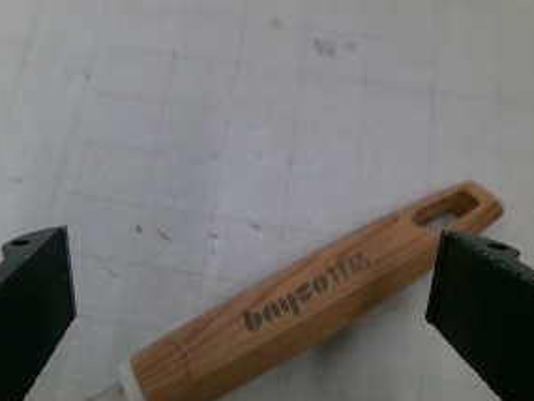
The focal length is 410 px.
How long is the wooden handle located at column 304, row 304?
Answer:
It comes to about 11.6 cm.
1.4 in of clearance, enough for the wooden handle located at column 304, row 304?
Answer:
Yes
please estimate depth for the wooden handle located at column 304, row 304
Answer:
That's 10.9 cm.
